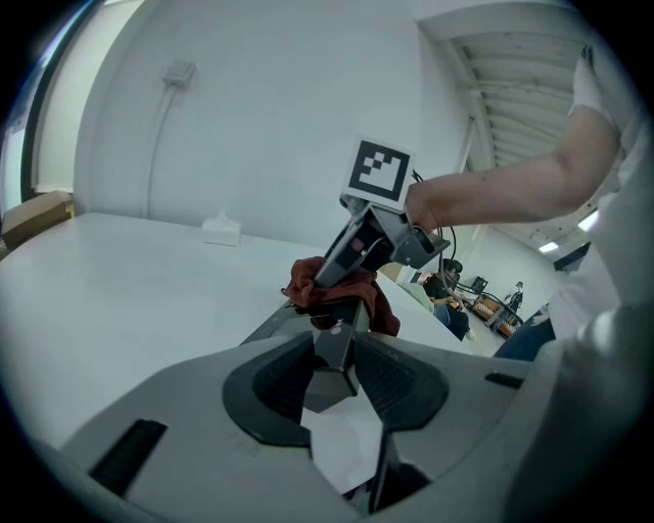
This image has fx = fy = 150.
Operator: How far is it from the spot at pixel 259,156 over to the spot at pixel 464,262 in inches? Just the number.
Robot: 180.2
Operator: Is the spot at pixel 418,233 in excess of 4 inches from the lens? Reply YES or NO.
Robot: YES
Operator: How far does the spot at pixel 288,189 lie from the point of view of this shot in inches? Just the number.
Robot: 21.7
